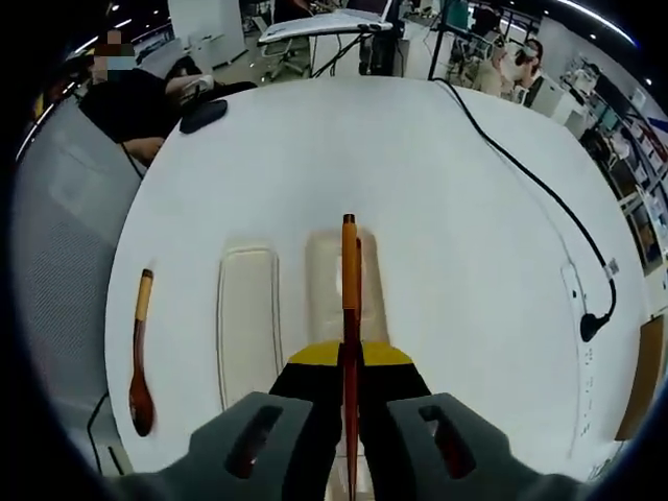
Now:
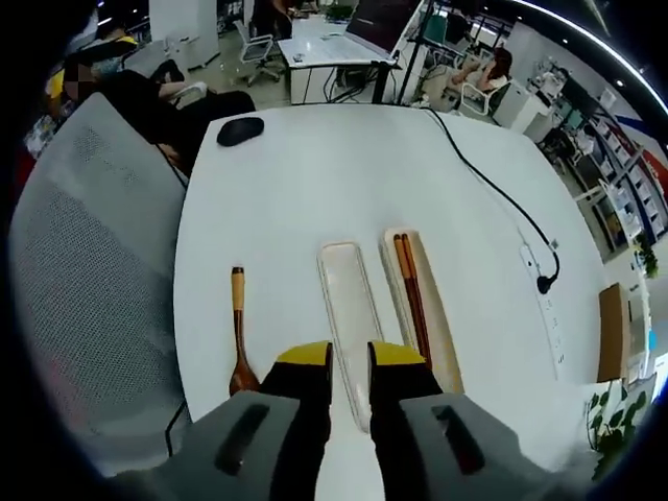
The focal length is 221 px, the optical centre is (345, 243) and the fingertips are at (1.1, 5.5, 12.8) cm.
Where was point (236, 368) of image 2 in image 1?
[132, 384]
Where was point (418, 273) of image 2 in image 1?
[363, 291]
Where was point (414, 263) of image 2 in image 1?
[362, 278]
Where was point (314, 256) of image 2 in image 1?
[219, 261]
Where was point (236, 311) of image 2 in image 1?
[137, 321]
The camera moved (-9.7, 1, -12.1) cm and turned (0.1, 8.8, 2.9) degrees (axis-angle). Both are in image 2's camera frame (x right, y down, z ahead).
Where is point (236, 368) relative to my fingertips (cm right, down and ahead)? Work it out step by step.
Match in image 1: (132, 384)
Lens distortion: too large to triangulate
Depth ≈ 19.1 cm
Right of the camera ≈ -11.9 cm
Down from the camera ≈ 13.7 cm
From the fingertips = (right, down, depth) - fingertips = (-11.9, 13.7, 19.1) - (1.1, 5.5, 12.8) = (-13.0, 8.2, 6.3) cm
Is that point where the fingertips would close? no
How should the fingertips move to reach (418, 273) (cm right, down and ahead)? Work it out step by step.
Match in image 1: (363, 291)
Lens distortion: small
Without the rotation = (363, 291) rotated by (-0.1, -8.8, -2.9) degrees = (331, 291)
Shift in x = 331 - 418 = -87 px
Pixels from centre = 331 - 345 = -14 px
Depth = (focal length × move right - pixels from centre × move ahead) / shift = (221 × (-9.7) - (-14) × (-12.1)) / (-87) = (-2143.7 - 169.4) / (-87) = -2313.1 / (-87) = 26.6 cm
Right of the camera ≈ 9.1 cm
Down from the camera ≈ 3.8 cm
From the fingertips = (right, down, depth) - fingertips = (9.1, 3.8, 26.6) - (1.1, 5.5, 12.8) = (8.0, -1.7, 13.8) cm
Is that point where the fingertips would close? no
